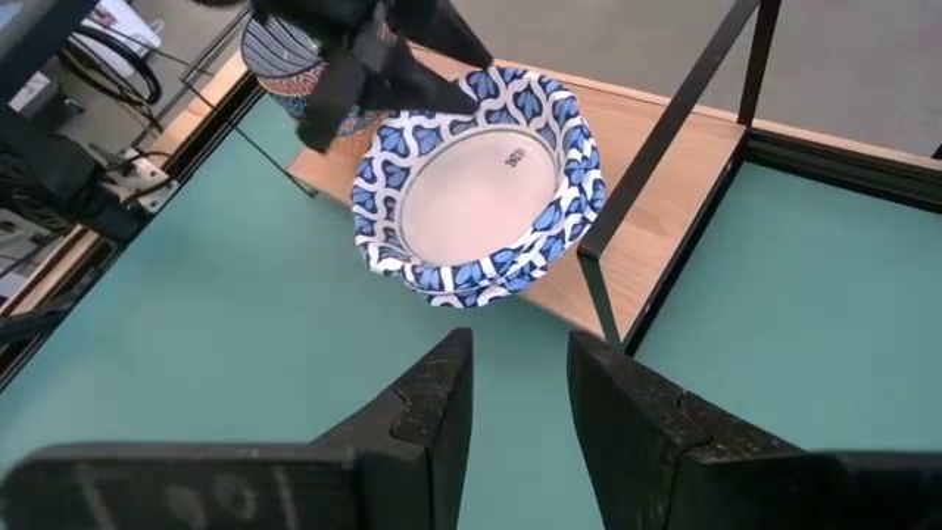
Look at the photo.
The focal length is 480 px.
how far left right up down to get on the uppermost wide white blue-rimmed bowl at (x=527, y=103)
I need it in inches. Round it. Digits only. Use signs: + is right and down. -> [+1, -2]
After a 17 inches push forward along its pointing axis, is the end effector still shy of the shelf board at (x=620, y=109)? Yes or no? -> No.
Which way must you shift to be aligned with the shelf board at (x=620, y=109): left or right? -> right
How far in the gripper's pointing direction does the uppermost wide white blue-rimmed bowl at (x=527, y=103) lie beyond the fingertips? I need it in inches. Round it. Digits only. -> 10
